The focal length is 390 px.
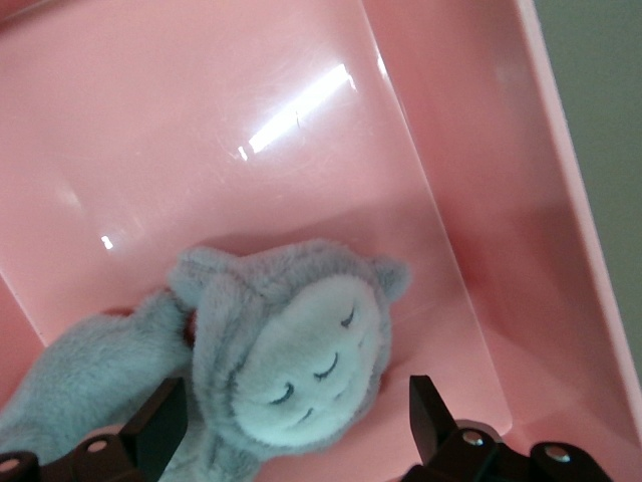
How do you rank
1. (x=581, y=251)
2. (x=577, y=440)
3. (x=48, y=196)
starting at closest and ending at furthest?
1. (x=581, y=251)
2. (x=577, y=440)
3. (x=48, y=196)

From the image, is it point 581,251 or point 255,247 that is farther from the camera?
point 255,247

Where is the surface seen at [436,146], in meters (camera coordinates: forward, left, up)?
(0.161, -0.047, 0.040)

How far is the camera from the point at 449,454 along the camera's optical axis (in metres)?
0.098

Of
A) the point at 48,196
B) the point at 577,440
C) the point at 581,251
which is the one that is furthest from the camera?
the point at 48,196

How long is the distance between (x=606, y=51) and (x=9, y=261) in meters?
0.310

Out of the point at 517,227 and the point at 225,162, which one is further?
the point at 225,162

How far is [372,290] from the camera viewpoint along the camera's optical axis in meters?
0.165

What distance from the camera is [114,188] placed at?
0.188 meters

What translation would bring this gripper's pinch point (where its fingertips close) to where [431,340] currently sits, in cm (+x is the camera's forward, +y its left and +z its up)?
(4.7, -7.0, 0.6)

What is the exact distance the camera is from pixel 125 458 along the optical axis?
0.099m

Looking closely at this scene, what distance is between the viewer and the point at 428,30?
127 millimetres

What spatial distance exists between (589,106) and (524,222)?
0.112m

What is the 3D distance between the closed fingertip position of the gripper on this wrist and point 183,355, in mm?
55

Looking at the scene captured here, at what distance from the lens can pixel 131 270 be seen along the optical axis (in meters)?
0.197

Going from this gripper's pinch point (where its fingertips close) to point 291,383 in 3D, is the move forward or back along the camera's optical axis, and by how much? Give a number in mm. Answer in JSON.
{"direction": "back", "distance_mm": 29}

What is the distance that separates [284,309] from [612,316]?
10.0cm

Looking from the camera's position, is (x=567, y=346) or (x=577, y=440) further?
(x=577, y=440)

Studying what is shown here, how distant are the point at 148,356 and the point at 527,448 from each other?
0.665 feet

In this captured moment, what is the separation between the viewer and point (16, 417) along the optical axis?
14.3 centimetres

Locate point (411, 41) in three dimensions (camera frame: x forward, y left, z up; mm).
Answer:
(142, -33, 74)

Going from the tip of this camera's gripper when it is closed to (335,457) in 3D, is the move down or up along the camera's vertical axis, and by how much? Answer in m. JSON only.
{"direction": "down", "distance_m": 0.065}

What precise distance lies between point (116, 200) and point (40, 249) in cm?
4.8

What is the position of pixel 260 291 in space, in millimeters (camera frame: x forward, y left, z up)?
(149, 24, -19)

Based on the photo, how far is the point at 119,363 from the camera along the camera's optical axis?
16.1cm

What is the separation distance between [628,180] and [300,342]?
18.7 centimetres

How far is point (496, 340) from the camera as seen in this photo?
0.626 feet
